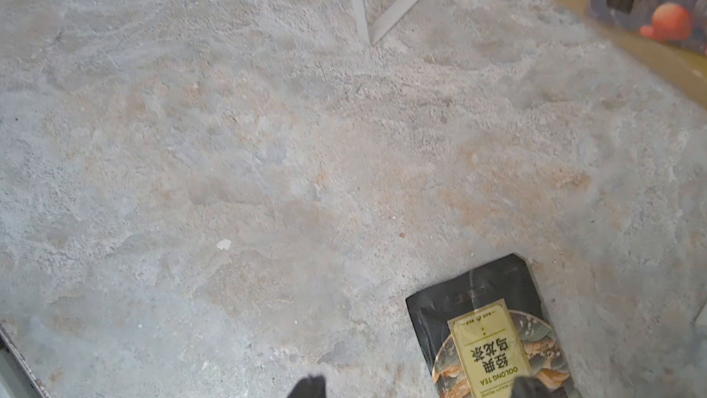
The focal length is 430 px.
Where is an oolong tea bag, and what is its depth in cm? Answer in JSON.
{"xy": [484, 333], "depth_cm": 26.3}
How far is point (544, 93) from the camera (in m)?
0.315
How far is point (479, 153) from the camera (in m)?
0.302
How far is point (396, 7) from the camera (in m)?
0.340
